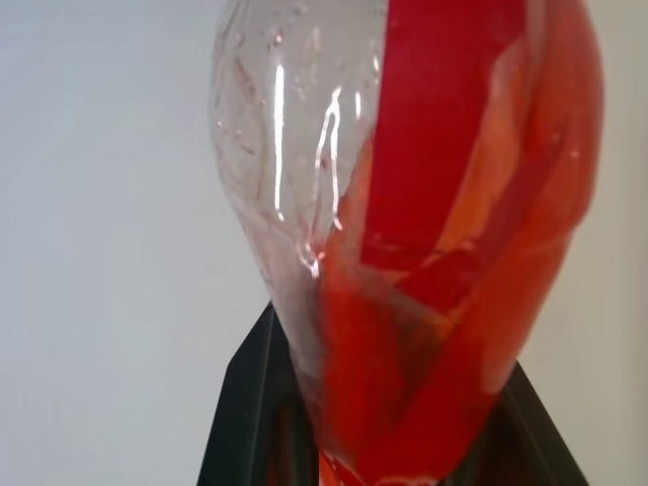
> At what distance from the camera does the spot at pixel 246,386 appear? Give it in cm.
6.3
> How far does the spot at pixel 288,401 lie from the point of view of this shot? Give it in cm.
6.3
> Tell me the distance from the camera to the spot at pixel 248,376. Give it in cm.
6.5
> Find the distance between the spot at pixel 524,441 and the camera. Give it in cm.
6.1
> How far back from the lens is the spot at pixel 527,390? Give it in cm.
7.0
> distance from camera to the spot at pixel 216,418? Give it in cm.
6.0
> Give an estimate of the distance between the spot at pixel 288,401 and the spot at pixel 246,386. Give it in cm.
0.7
